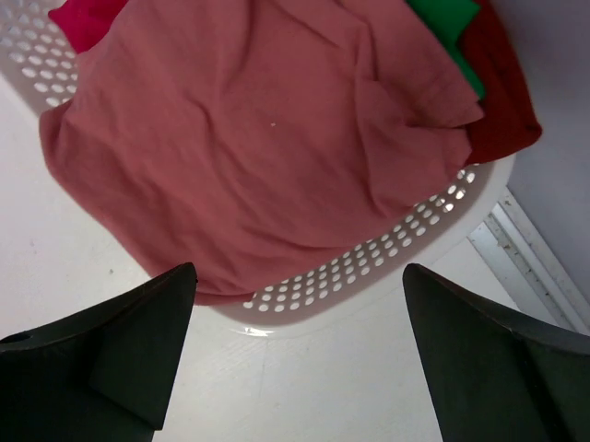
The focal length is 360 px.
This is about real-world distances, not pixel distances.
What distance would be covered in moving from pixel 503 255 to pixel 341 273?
6.38 inches

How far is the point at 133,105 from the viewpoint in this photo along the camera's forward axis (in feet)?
0.712

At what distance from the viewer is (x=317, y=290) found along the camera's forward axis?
10.44 inches

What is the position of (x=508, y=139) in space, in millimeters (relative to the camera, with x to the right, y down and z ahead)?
(109, -46, 191)

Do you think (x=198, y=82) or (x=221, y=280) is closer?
(x=198, y=82)

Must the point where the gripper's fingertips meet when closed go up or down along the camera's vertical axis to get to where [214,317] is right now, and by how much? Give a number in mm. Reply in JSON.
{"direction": "down", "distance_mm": 48}

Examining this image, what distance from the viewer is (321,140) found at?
0.209 m

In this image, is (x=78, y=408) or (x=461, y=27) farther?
(x=461, y=27)

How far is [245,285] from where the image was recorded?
0.249 meters

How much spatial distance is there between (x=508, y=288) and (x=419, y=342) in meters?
0.238

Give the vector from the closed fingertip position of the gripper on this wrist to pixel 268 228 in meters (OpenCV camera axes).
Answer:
(-0.020, -0.017, 0.077)

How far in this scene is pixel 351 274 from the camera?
0.258m

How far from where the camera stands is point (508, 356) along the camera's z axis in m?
0.075

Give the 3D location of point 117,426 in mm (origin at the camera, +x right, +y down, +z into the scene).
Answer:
(-45, 49, 87)

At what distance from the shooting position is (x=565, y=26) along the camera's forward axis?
5.69 inches

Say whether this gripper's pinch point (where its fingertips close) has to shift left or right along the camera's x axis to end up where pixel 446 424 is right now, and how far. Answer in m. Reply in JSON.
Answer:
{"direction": "right", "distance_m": 0.045}

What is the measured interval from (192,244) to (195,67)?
11.0cm

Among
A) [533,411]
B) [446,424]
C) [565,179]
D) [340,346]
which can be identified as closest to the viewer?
[533,411]

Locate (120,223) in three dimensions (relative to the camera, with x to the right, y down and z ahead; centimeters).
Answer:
(-11.9, -0.2, 23.6)

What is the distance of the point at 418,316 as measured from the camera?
13.4 cm

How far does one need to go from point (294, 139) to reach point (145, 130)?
0.093 meters

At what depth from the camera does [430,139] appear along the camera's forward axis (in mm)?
198

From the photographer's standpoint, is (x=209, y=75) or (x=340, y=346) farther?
(x=340, y=346)

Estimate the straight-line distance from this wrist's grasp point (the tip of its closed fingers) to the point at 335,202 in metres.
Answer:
0.079

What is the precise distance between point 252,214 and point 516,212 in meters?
0.229

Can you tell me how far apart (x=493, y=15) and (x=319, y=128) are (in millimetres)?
101

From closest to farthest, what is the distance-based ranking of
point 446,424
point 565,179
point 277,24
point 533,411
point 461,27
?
point 533,411 → point 446,424 → point 461,27 → point 277,24 → point 565,179
